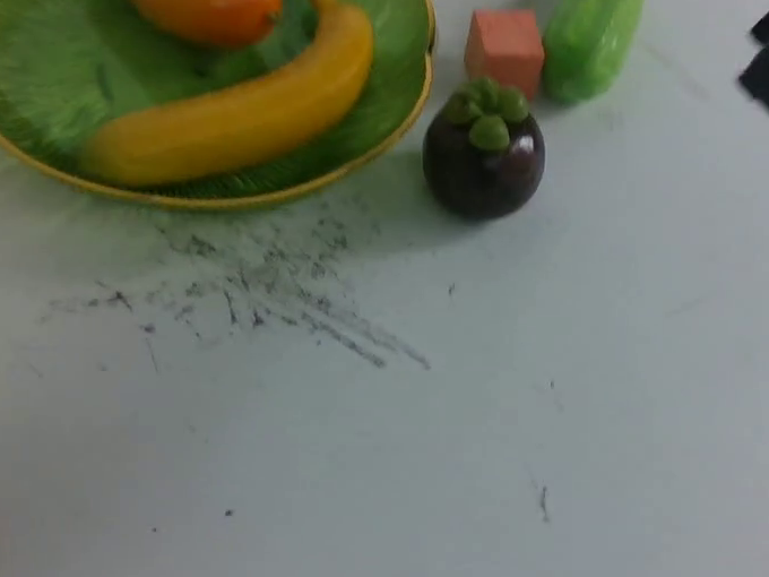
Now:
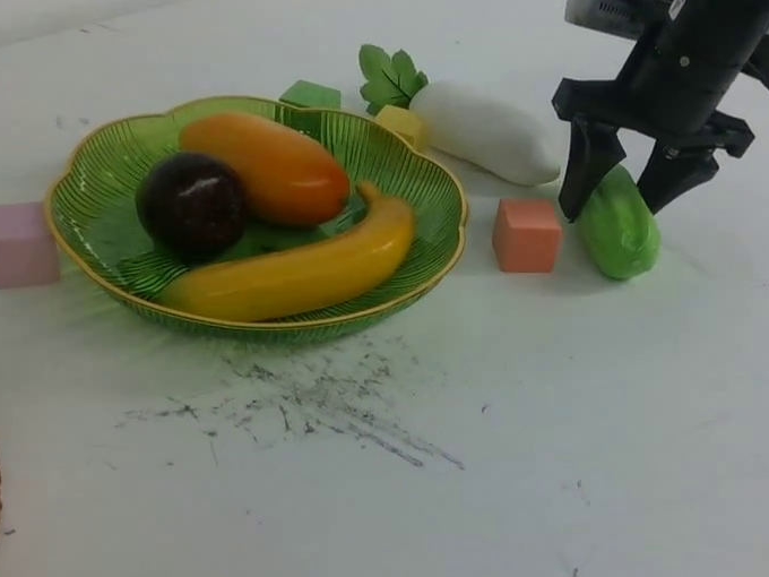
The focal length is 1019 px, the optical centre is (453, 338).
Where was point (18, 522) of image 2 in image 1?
out of view
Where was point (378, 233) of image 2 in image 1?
[330, 64]
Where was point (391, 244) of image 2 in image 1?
[347, 76]
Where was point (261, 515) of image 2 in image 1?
[207, 430]
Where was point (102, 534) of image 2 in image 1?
[31, 459]
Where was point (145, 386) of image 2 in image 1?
[69, 266]
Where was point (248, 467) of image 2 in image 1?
[190, 371]
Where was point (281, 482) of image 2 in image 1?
[227, 388]
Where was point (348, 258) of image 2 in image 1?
[298, 105]
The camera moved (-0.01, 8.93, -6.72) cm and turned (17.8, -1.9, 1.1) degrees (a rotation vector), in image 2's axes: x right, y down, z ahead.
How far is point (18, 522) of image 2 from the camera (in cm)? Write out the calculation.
Match in image 1: out of view, so can't triangulate
Depth ≈ 44.2 cm
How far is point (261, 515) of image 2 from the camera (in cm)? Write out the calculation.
Match in image 1: (207, 430)
Lens distortion: small
Without the rotation = (207, 430) rotated by (-17.8, 1.9, -1.1) degrees = (229, 773)
Parallax in y = 773 - 515 = 258 px
Pixels from centre = 773 - 338 = 435 px
Depth = (focal length * move down - pixels from centre * move ahead) / parallax = (1019 * 8.93 - 435 * (-6.72)) / 258 = (9099.67 - (-2923.2)) / 258 = 12022.87 / 258 = 46.6 cm
